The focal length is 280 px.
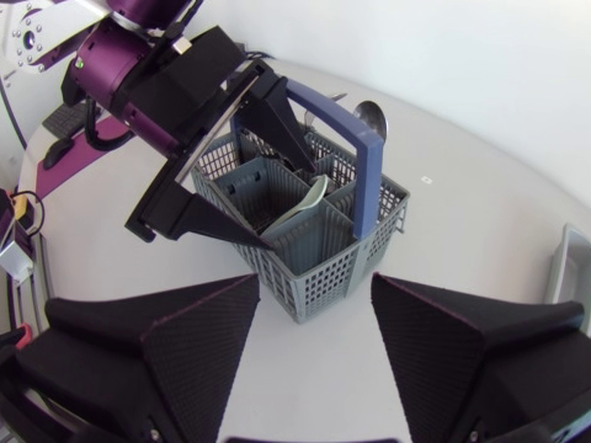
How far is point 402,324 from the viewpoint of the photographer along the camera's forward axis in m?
0.088

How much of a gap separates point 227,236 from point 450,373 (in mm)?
151

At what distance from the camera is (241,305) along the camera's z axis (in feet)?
0.330

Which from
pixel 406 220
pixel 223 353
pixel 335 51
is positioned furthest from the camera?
pixel 335 51

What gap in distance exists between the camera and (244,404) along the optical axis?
24.2 centimetres

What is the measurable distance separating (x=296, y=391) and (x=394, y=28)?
775 millimetres

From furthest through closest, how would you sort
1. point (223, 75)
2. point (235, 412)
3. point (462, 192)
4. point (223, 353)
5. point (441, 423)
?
point (462, 192), point (235, 412), point (223, 75), point (223, 353), point (441, 423)

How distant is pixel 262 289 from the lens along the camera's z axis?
33.1 centimetres

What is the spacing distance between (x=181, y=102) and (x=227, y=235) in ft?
0.291

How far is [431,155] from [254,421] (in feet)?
1.753

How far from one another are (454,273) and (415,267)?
58 mm

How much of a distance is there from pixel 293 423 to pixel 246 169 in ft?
0.928

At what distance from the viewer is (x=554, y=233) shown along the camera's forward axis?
1.164ft

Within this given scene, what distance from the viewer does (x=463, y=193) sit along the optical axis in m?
0.428

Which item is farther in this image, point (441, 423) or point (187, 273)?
point (187, 273)

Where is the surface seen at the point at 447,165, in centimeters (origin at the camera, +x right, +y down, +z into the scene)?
(29.5, -10.8, 48.1)

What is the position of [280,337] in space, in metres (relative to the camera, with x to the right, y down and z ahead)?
(-0.019, 0.129, 0.291)

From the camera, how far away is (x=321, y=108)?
0.185m

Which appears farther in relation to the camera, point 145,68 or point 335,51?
point 335,51

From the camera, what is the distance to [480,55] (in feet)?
1.454

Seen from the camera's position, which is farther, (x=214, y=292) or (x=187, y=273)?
(x=187, y=273)

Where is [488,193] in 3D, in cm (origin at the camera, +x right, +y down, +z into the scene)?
(35.5, -4.8, 42.8)

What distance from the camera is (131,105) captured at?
0.142 metres
